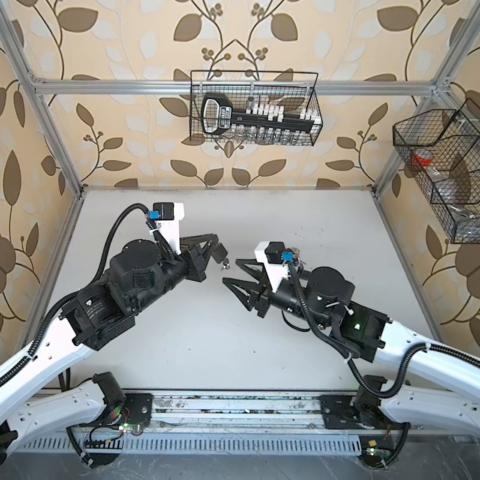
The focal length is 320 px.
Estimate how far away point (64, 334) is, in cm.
44.2
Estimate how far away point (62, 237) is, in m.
1.149
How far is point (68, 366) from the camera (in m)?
0.447
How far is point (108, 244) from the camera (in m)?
0.581
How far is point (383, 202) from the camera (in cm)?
124.7
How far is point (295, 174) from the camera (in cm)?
121.1
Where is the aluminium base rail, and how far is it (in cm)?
(246, 423), 74.4 cm
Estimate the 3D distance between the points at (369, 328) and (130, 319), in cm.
38.5
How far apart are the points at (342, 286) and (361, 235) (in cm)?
67.2
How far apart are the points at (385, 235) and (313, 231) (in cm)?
24.9
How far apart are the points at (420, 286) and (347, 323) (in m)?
0.657
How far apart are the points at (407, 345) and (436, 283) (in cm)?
61.3
